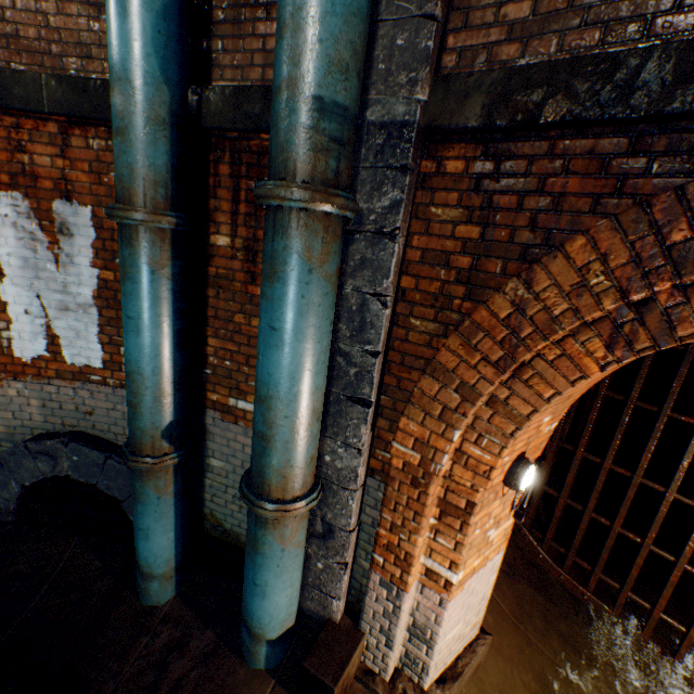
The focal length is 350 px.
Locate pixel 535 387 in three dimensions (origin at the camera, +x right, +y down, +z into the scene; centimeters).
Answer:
(113, 24, 209)

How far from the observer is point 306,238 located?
6.73 ft

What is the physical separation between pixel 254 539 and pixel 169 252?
7.61 feet

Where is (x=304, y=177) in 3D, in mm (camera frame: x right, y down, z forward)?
(-241, -957, 1956)

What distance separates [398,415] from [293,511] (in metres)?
1.04

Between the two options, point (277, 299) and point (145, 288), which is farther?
point (145, 288)

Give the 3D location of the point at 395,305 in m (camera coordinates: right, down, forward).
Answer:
(0.34, -0.30, 2.46)

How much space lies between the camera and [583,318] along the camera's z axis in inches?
70.0

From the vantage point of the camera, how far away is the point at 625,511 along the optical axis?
13.5ft

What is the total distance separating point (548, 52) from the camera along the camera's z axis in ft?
5.88

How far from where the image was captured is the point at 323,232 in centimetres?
208

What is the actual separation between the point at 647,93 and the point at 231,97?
2.50 meters

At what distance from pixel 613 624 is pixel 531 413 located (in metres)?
4.27

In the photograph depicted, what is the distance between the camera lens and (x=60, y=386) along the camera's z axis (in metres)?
3.65

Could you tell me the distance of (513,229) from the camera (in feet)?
6.59

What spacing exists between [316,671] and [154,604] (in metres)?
1.84

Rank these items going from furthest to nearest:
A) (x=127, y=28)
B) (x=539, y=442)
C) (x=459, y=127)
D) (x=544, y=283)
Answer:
(x=539, y=442) > (x=127, y=28) > (x=459, y=127) > (x=544, y=283)

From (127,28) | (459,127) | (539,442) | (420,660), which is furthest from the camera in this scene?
(420,660)

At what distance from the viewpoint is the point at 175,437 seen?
120 inches

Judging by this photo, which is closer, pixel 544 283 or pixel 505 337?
pixel 544 283

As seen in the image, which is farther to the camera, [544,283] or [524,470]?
[524,470]

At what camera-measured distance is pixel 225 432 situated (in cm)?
344

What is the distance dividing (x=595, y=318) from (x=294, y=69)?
2067mm
